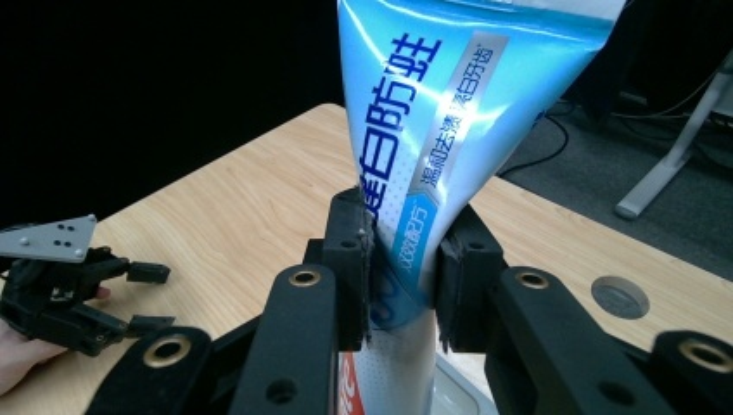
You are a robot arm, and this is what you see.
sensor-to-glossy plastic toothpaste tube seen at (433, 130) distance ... 79 mm.
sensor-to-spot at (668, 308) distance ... 349 mm.
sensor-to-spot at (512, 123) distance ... 75 mm.
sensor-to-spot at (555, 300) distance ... 66 mm.
